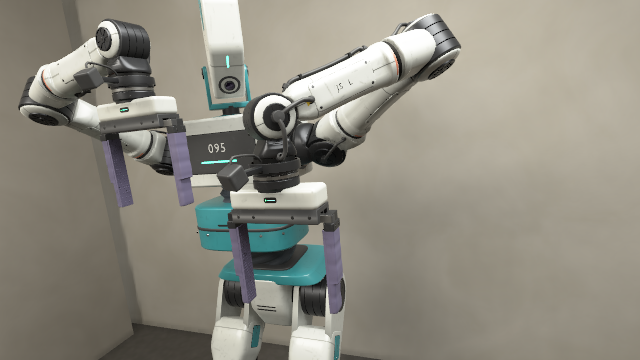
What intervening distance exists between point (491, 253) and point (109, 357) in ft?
7.000

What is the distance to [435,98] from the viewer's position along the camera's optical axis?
1.398 meters

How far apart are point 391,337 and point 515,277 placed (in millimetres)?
642

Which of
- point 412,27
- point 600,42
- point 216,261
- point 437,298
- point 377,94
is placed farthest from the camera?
point 216,261

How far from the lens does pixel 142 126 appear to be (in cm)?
54.0

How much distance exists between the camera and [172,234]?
2.043m

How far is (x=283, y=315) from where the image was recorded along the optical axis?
975 mm

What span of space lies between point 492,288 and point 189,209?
5.233 ft

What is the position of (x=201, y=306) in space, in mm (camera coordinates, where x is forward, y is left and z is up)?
(2075, 719, -768)

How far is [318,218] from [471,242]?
4.034ft

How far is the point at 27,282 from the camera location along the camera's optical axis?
5.437 feet

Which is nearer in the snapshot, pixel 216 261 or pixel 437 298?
pixel 437 298

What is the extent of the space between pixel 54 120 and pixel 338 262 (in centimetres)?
65.5

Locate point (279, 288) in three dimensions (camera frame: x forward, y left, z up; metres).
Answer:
(0.942, 0.112, -0.299)

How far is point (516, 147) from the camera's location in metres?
1.332

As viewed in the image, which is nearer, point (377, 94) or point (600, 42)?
point (377, 94)

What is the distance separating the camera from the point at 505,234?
1.406m

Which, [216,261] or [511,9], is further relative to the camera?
[216,261]

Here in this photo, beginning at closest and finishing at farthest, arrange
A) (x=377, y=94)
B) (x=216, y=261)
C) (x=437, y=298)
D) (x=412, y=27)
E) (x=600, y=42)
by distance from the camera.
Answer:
(x=412, y=27), (x=377, y=94), (x=600, y=42), (x=437, y=298), (x=216, y=261)

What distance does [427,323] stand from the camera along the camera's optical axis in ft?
5.242

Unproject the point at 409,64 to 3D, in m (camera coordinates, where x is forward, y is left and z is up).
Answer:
(0.498, -0.130, 0.168)

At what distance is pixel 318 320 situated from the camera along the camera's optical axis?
180.4cm

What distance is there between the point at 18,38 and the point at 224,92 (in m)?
1.604
